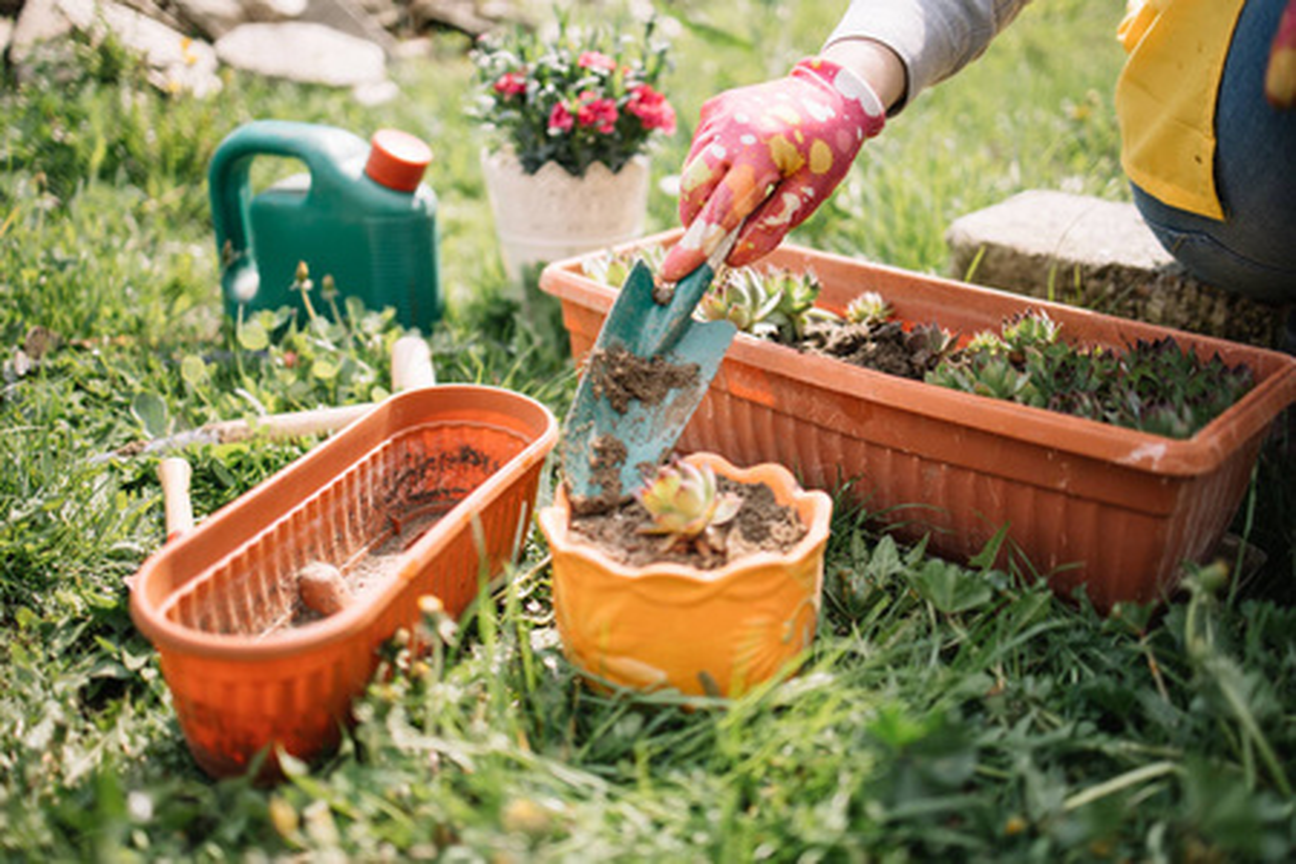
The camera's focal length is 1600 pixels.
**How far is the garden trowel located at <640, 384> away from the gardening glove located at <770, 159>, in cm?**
15.6

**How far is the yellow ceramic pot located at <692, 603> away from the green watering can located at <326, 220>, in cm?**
58.5

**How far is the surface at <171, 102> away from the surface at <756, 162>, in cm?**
90.3

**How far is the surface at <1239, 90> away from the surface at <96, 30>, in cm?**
116.4

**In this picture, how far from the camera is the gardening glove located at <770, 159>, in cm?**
96.3

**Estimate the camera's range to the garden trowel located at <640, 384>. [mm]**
964

